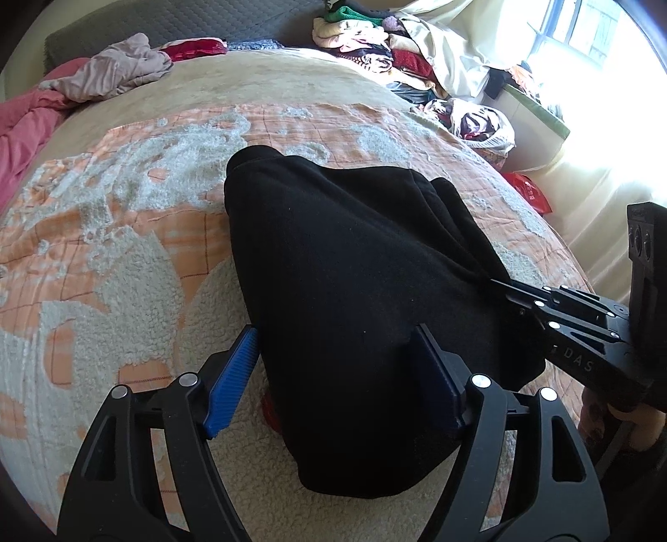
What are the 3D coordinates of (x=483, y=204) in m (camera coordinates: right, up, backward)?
(0.219, 0.088, -0.320)

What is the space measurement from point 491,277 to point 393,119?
437 millimetres

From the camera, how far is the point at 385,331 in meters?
0.119

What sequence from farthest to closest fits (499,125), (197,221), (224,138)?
1. (499,125)
2. (224,138)
3. (197,221)

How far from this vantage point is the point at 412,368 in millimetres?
105

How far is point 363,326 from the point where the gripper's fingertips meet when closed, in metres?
0.020

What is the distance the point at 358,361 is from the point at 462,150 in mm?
508

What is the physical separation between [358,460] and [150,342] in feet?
0.491

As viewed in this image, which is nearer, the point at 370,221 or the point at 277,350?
the point at 277,350

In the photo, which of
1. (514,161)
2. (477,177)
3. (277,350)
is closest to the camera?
(277,350)

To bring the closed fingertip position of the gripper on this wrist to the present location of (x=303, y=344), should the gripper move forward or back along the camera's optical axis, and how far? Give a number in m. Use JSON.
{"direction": "back", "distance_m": 0.019}

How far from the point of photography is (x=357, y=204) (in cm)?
18.7

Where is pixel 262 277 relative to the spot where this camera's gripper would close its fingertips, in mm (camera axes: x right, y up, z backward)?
(-38, 29, -5)

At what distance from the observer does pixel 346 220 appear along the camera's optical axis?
16.5cm

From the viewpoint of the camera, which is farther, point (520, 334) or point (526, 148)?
point (526, 148)

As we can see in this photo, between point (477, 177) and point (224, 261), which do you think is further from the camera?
point (477, 177)

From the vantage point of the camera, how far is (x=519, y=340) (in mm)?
130

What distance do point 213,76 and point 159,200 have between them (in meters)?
0.669

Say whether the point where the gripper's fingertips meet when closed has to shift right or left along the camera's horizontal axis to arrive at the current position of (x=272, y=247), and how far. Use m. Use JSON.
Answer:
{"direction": "left", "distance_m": 0.034}

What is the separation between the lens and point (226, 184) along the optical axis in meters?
0.193

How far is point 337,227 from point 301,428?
0.377ft

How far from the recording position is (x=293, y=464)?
114 mm

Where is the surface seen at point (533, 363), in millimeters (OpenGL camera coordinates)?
(133, -65, -122)

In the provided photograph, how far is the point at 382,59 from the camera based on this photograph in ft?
3.549

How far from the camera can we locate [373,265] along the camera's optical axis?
145 mm

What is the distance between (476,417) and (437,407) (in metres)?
0.020

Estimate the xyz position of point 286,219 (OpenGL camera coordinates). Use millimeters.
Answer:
(-28, 28, -152)
